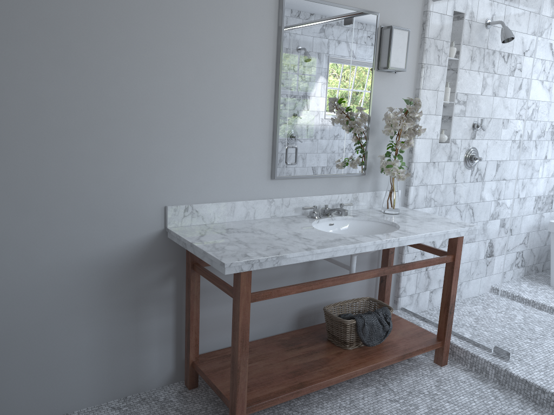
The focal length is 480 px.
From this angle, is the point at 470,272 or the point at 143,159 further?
the point at 470,272

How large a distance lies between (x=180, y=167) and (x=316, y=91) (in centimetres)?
90

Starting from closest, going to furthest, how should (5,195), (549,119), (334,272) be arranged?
(5,195) → (334,272) → (549,119)

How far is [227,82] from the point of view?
7.97 feet

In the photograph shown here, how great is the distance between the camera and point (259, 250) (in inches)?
81.6

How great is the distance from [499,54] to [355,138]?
419cm

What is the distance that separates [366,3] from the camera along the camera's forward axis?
2823 mm

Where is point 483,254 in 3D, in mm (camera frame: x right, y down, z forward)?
(2360, 541, 5485)

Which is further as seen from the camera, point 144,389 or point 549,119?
point 549,119

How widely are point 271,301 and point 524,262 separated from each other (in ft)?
13.1

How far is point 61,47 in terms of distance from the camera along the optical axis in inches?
78.3

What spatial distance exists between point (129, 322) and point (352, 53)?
1928 millimetres

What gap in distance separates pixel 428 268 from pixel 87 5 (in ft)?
15.4

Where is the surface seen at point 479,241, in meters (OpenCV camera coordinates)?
(2.31, 0.39, 5.49)

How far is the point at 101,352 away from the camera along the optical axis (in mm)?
2334

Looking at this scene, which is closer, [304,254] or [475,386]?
[304,254]

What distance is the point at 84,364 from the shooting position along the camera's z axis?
230 centimetres

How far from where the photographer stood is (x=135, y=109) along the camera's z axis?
2204 mm

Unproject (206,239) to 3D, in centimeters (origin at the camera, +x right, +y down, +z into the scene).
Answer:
(-32, 15, 220)

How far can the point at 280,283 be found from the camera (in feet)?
9.40

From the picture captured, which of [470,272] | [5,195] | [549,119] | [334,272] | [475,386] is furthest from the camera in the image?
[549,119]

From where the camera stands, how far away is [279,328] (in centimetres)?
293

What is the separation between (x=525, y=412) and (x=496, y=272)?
328 centimetres
